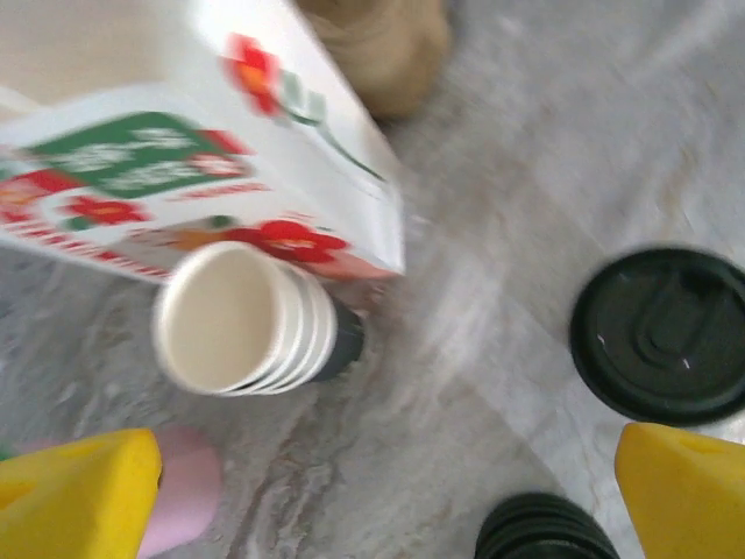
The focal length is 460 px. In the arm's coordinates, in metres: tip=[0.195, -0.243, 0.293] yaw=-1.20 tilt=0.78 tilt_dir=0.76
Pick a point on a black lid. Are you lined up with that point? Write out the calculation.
Black lid: at (658, 320)
Where the gripper would land, going straight down: (517, 417)
Gap right in the image: about 0.080 m
Gap up in the image: about 0.046 m
Image right, in the arm's axes = (cos(yaw), sin(yaw)) = (cos(-1.20), sin(-1.20)) = (0.362, -0.932)
Image up, in the arm's axes = (-sin(yaw), cos(yaw)) = (0.932, 0.362)
Move = gap right * image right + gap up * image up = 0.080 * (0.362, -0.932) + 0.046 * (0.932, 0.362) = (0.072, -0.058) m
Target = tip + move = (0.195, -0.243) + (0.072, -0.058) = (0.267, -0.301) m
Length of the move = sqrt(0.072^2 + (-0.058)^2) = 0.092 m
Lined up (within 0.02 m)? 0.092 >= 0.02, so no
